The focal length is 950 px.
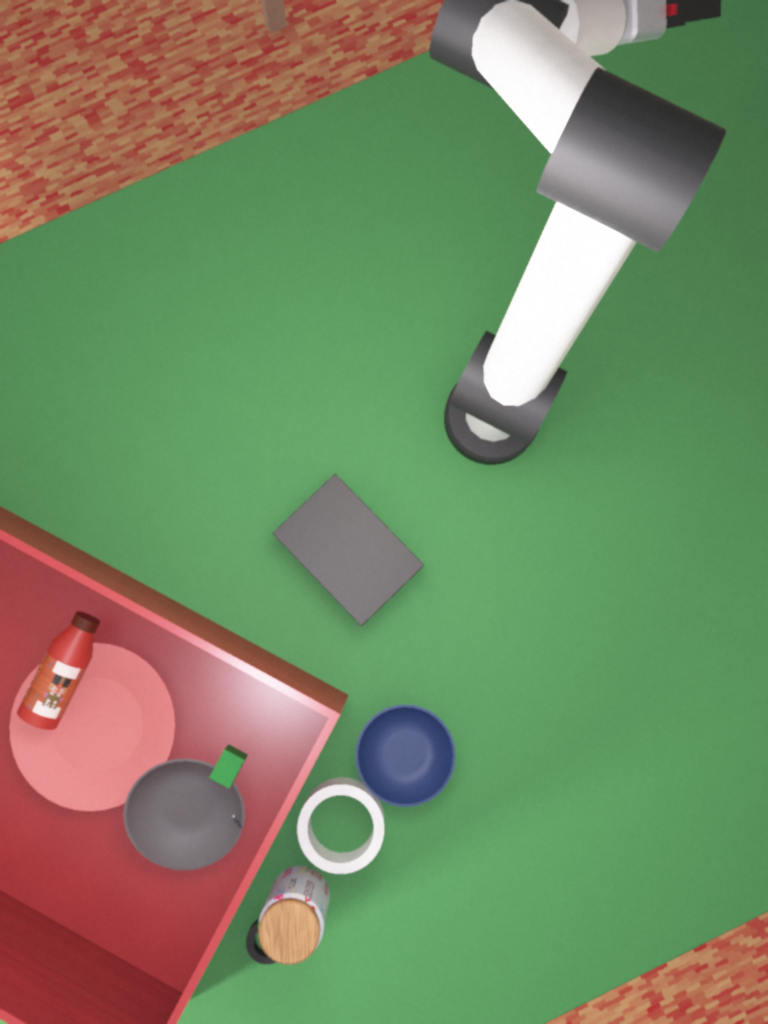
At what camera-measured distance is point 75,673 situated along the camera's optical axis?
1091 mm

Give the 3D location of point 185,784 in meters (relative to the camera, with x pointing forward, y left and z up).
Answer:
(1.113, 0.232, -0.319)

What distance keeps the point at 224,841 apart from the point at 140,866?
0.11 m

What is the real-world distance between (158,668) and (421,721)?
1.058 feet

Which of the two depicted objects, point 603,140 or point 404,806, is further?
point 404,806

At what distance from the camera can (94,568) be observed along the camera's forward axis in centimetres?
104.5

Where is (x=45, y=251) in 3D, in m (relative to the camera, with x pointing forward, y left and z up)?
(1.204, 0.428, 0.330)

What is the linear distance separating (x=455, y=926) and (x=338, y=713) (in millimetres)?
370

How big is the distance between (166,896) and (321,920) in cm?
22.1

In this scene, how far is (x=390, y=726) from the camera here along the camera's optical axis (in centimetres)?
113.6

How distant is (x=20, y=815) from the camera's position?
1129 mm

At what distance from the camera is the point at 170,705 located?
1.12 metres

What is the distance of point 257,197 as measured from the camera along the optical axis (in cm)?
121.1

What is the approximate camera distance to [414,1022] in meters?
1.11

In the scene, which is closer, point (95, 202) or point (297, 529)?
point (297, 529)

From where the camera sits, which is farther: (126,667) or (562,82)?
(126,667)

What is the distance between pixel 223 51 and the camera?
2.07 meters
